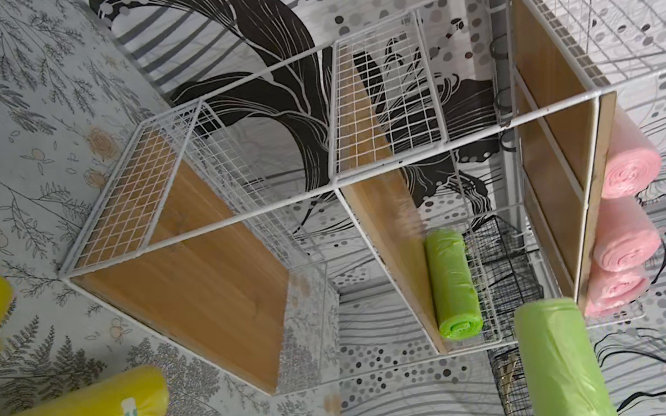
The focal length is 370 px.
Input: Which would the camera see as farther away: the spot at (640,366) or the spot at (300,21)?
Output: the spot at (640,366)
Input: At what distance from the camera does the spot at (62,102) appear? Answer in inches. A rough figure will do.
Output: 15 inches
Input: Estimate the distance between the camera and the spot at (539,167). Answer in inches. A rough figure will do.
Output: 15 inches
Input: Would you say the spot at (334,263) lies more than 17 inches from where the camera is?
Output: yes
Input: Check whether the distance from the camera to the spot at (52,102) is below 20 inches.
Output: yes
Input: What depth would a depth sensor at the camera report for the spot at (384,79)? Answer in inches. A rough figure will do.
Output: 21 inches
